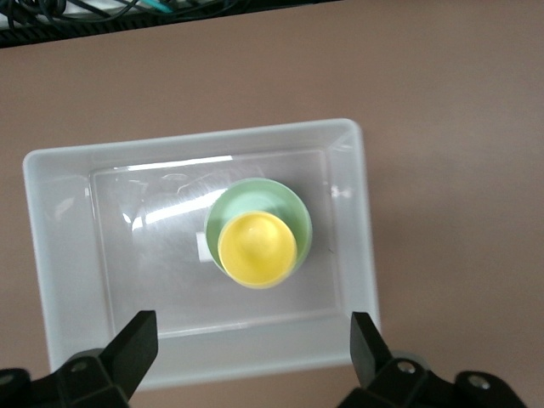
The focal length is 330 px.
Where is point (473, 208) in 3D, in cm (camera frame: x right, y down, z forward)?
(26.5, 0.1, 43.5)

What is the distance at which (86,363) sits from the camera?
0.106 m

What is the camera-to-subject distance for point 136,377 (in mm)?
129

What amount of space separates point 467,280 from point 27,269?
1.854ft

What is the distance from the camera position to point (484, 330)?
1.446 feet

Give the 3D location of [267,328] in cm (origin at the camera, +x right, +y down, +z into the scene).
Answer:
(-0.9, 15.3, 41.5)

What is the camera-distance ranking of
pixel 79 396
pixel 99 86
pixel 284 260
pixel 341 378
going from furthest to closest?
pixel 341 378, pixel 99 86, pixel 284 260, pixel 79 396

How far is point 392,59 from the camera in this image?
0.423 metres

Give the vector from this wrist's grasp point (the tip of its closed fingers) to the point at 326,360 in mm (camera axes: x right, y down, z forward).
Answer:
(63, 92, 166)

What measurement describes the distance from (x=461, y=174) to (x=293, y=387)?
1.171 ft

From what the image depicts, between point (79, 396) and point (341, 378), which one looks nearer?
point (79, 396)

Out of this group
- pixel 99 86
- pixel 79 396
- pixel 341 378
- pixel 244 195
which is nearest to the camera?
pixel 79 396

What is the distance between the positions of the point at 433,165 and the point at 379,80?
0.132 m

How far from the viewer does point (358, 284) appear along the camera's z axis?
365 mm

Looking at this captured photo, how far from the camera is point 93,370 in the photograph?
0.103m

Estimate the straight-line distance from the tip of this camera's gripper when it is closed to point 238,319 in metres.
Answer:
0.273

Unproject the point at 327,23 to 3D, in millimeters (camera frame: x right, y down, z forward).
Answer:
(68, -235, 417)

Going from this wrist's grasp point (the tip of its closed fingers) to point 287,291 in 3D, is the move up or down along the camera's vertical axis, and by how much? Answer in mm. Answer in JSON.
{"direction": "down", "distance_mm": 45}

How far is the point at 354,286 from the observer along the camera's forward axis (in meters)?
0.383

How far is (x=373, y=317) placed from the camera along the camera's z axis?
333mm

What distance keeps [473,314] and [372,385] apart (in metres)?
0.430

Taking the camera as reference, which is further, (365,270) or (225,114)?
(225,114)

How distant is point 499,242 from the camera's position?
1.438ft

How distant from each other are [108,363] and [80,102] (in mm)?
388

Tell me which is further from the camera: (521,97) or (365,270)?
(521,97)

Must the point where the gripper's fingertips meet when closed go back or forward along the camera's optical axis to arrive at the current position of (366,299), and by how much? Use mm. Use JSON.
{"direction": "forward", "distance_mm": 177}
